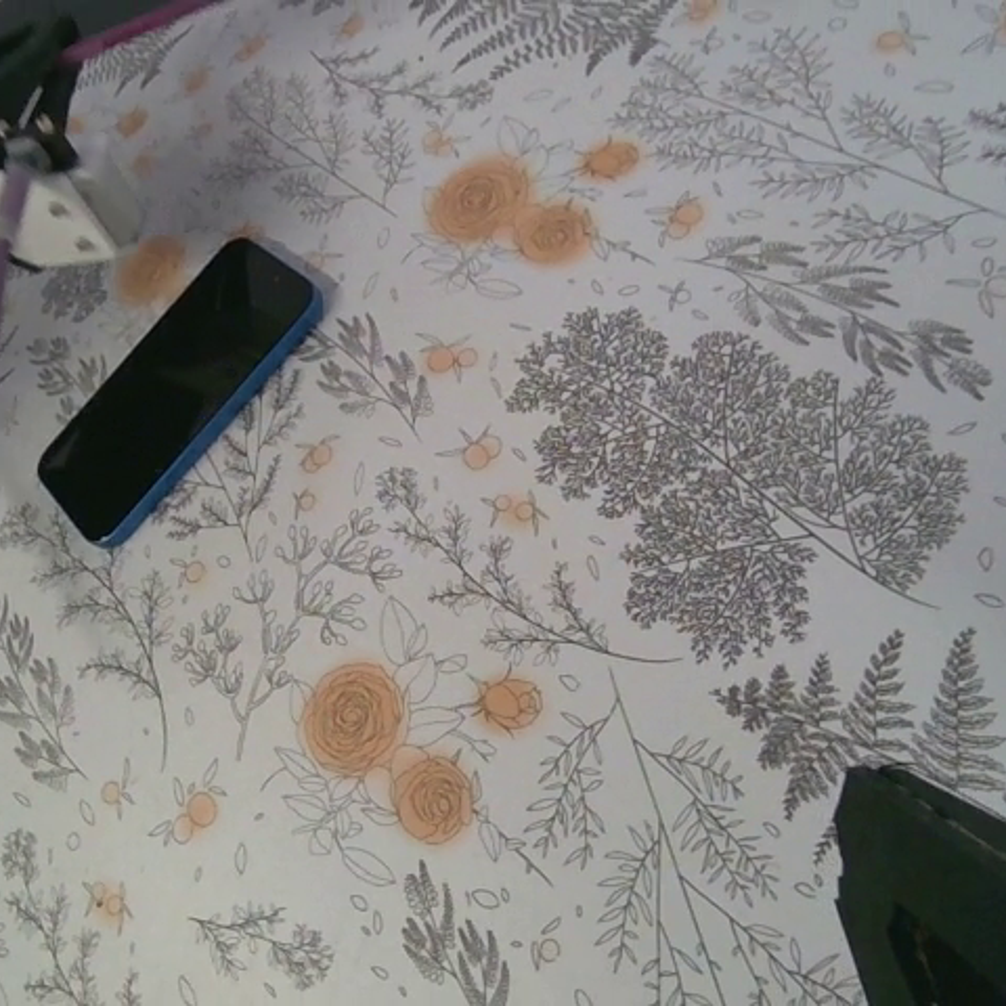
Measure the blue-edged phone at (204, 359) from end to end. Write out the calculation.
Physical size ≈ 14.7 cm
Edges: (67, 516), (288, 264)
Size in pixels = √((288 - 67)² + (516 - 264)²) = 335 px
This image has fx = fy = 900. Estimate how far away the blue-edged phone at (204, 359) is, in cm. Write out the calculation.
Depth = focal length × physical size / size in pixels = 900 × 14.7 / 335 = 39.5 cm
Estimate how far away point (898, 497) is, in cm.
26.9
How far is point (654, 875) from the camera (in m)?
0.256
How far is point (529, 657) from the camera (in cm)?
29.5
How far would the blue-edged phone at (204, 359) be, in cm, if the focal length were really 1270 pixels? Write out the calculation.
Depth = focal length × physical size / size in pixels = 1270 × 14.7 / 335 = 55.7 cm
